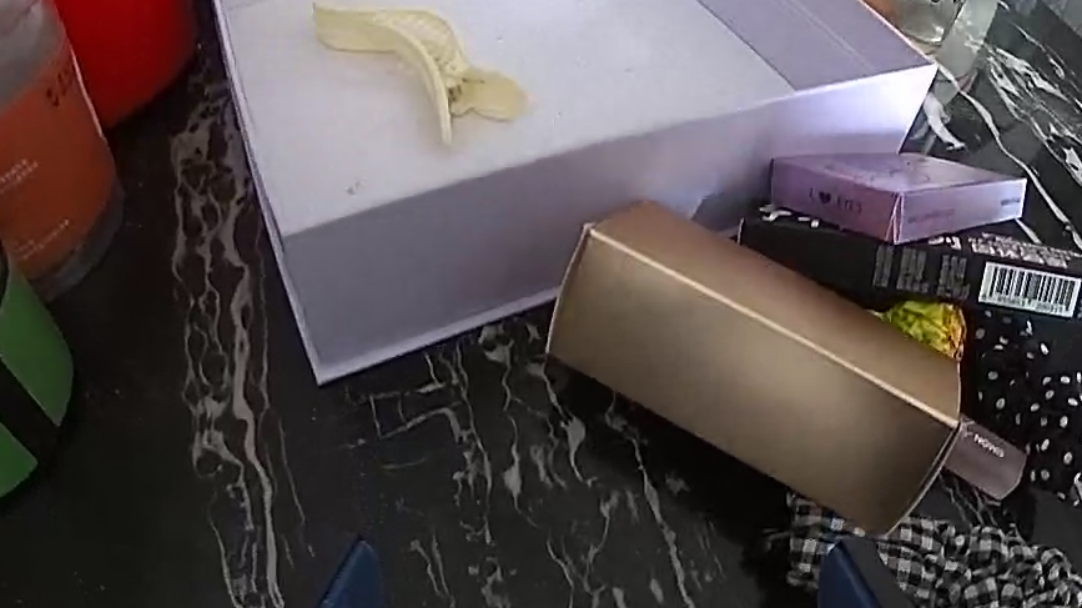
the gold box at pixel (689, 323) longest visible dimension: 10.0 cm.
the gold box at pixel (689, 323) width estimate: 4.8 cm.
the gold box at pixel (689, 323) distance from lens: 17.6 cm.
